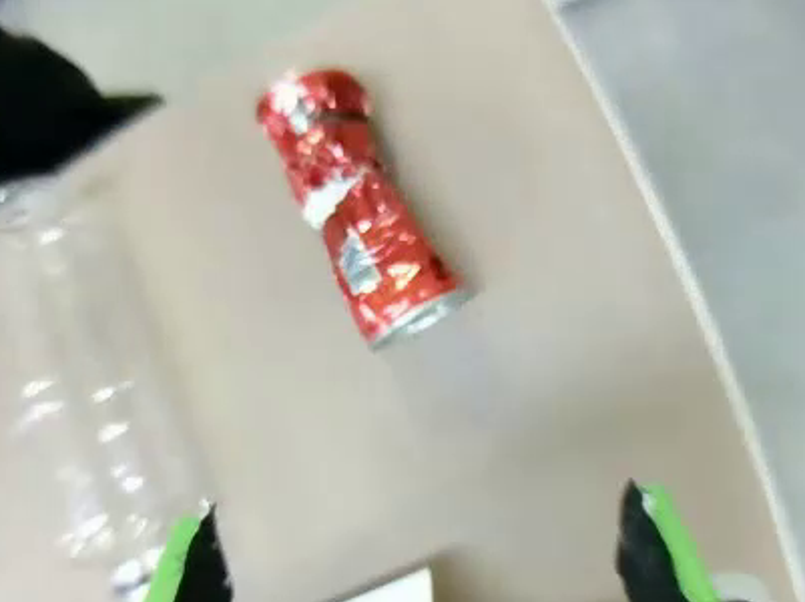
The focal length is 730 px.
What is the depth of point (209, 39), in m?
1.252
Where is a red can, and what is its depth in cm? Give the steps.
Location: (358, 209)
Endpoints: (309, 224), (392, 183)
Size in the image = sqrt((392 - 309)^2 + (224 - 183)^2) = 93 px
True size ≈ 4.1 cm
Depth = focal length * true size / size in the image = 730 * 4.1 / 93 = 32.2 cm
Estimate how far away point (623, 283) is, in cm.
32.8
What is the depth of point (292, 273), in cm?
37.3
